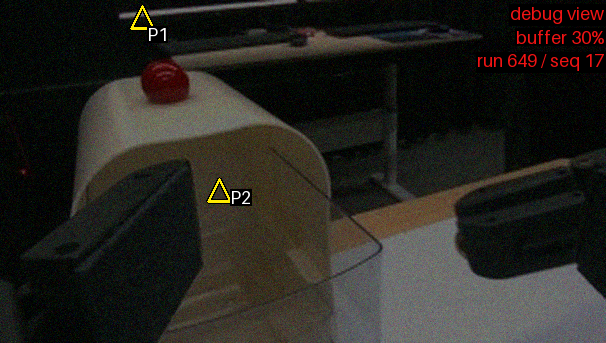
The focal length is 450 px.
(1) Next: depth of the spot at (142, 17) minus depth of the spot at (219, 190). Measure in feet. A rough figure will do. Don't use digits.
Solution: four feet
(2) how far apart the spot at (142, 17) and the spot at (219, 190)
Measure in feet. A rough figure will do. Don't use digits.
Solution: five feet
